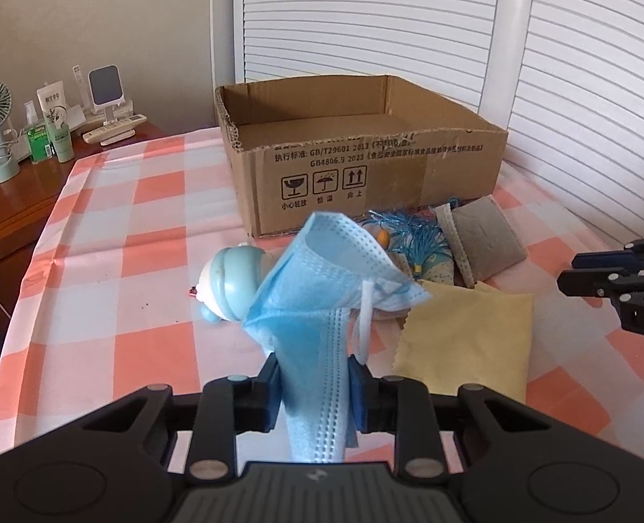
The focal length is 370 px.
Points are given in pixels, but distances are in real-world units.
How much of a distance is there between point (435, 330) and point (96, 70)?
0.757m

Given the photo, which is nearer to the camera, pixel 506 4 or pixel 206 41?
pixel 506 4

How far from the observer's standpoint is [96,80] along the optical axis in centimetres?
56.3

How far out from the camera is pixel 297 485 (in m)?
0.054

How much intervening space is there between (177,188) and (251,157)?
6.10 inches

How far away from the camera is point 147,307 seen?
0.234m

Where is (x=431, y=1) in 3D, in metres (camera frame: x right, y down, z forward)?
(0.184, -0.438, 0.480)

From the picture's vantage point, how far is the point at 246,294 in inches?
7.94

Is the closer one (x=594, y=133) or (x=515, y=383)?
(x=515, y=383)

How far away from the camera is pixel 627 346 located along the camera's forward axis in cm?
20.6

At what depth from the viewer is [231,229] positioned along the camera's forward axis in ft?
0.992

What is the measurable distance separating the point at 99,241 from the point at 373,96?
415mm

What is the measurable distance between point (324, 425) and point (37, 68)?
3.240 feet

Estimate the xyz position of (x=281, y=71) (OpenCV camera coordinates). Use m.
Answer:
(-0.101, -0.484, 0.837)

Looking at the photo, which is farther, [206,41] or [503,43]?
[206,41]

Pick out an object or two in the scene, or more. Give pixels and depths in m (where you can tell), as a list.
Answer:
- wooden nightstand (11, 191): 0.480 m
- checked cloth (124, 265): 0.263 m
- blue face mask (321, 289)
- open cardboard box (370, 176): 0.288 m

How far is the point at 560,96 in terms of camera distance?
383 mm

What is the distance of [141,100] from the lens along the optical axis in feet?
2.802
